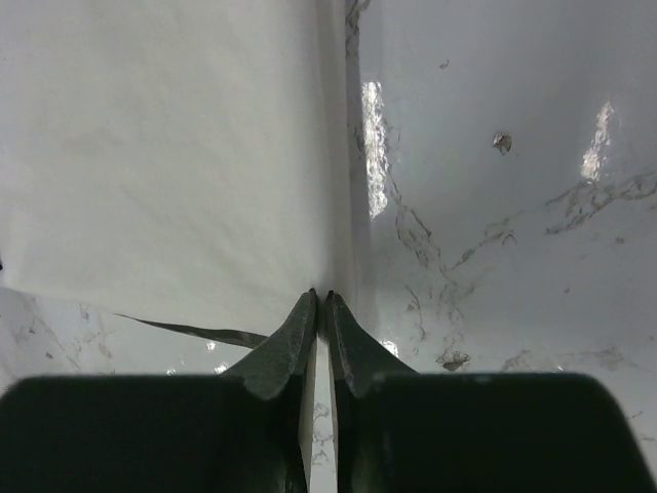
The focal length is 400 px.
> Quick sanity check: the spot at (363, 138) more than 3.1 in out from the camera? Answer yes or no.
Yes.
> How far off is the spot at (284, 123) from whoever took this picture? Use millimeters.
134 mm.
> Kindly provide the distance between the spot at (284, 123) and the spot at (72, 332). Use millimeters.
257 mm.
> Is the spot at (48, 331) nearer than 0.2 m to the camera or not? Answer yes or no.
No.
